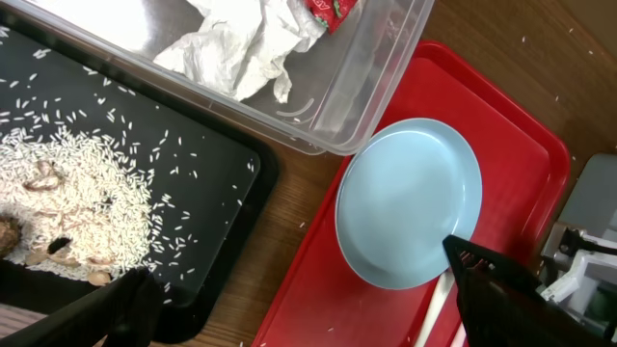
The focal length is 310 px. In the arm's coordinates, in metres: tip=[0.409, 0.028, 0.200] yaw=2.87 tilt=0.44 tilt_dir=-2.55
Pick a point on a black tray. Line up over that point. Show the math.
Black tray: at (234, 162)
Going straight down, the gripper lands at: (243, 183)
Error right in the image: about -0.008 m
Error up in the image: about 0.020 m
Image right, in the arm's axes = (cos(yaw), sin(yaw)) = (cos(2.87), sin(2.87)) = (-0.963, 0.268)
Image up, in the arm's axes = (-sin(yaw), cos(yaw)) = (-0.268, -0.963)
Move = error right * image right + error up * image up = -0.008 * (-0.963, 0.268) + 0.020 * (-0.268, -0.963) = (0.002, -0.021) m
Target = tip + move = (0.409, 0.028) + (0.002, -0.021) = (0.411, 0.007) m
Length of the move = sqrt(0.002^2 + (-0.021)^2) = 0.021 m
Already lined up (within 0.02 m)? 0.021 >= 0.02, so no
